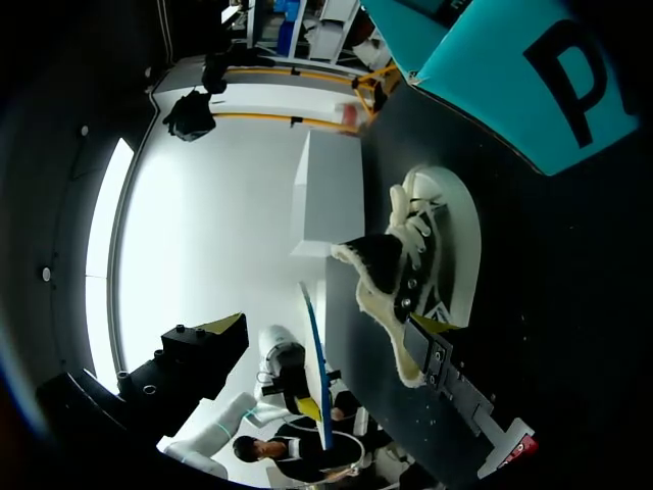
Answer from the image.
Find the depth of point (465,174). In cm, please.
roughly 20.4cm
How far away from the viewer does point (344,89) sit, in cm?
roughly 178.2cm
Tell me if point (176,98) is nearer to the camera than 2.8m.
yes
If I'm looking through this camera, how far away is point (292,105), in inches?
roughly 75.1in
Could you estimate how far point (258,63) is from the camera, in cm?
roughly 134.5cm
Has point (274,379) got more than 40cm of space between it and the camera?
no
